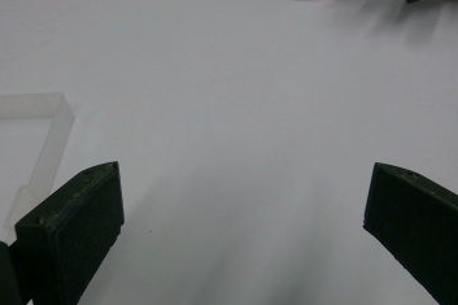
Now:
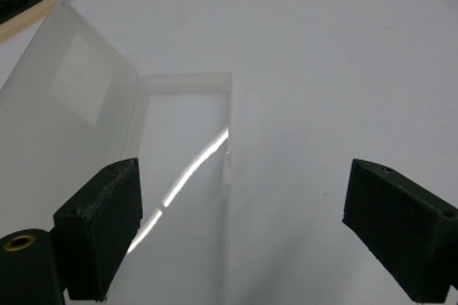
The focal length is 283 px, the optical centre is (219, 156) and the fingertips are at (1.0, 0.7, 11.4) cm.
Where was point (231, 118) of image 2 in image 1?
[65, 148]
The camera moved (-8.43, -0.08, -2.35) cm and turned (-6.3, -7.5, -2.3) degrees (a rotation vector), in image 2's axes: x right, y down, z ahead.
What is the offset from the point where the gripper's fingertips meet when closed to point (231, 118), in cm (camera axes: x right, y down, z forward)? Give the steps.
Same point in image 1: (65, 148)
Lens distortion: small
Corrected for the turn = (65, 148) rotated by (6.3, 7.5, 2.3) degrees = (110, 113)
Disparity in x = 110 − 231 = -121 px
Pixels from centre = 110 − 219 = -109 px
Depth = (focal length × move right − pixels from centre × move ahead) ÷ disparity = (283 × (-8.43) − (-109) × (-2.35)) ÷ (-121) = (-2385.69 − 256.15) ÷ (-121) = -2641.84 ÷ (-121) = 21.8 cm
Right of the camera = (x − centre x) × depth ÷ focal length = (231 − 219) × 21.8 ÷ 283 = 0.9 cm
Down from the camera = (y − centre y) × depth ÷ focal length = (118 − 156) × 21.8 ÷ 283 = -2.9 cm
From the fingertips = (right, down, depth) − fingertips = (0.9, -2.9, 21.8) − (1.0, 0.7, 11.4) = (-0.1, -3.6, 10.4) cm
Between the fingers? no
